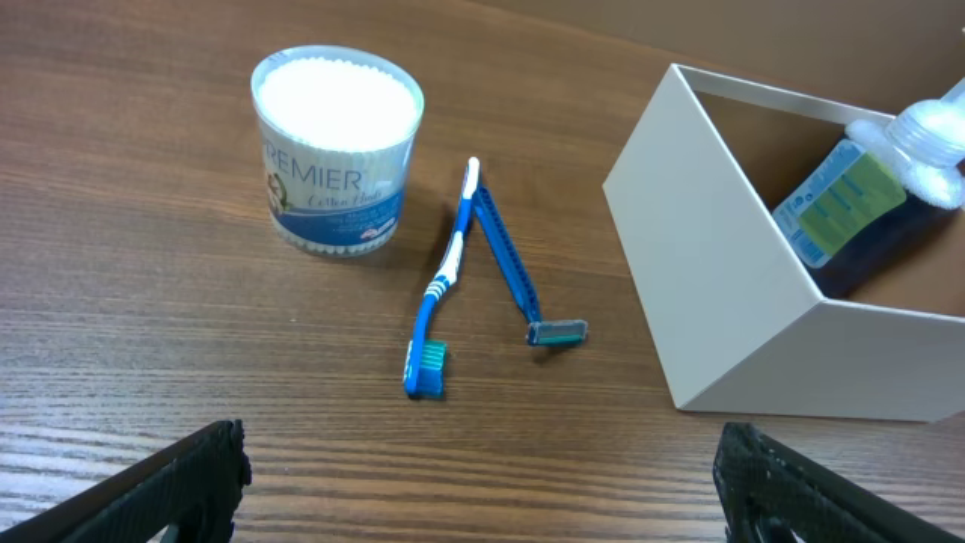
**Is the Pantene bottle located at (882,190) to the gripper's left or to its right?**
right

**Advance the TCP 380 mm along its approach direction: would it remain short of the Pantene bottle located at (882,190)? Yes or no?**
no

